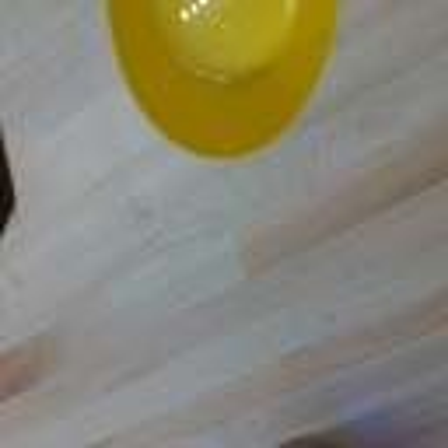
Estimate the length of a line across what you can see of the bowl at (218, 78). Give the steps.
Actual span ≈ 10.5 cm
Opposite edges: (127, 80), (316, 80)
Span in pixels = 316 − 127 = 189 px
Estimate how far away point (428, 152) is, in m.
0.291
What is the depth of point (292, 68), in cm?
25.2
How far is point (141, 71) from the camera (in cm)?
24.5
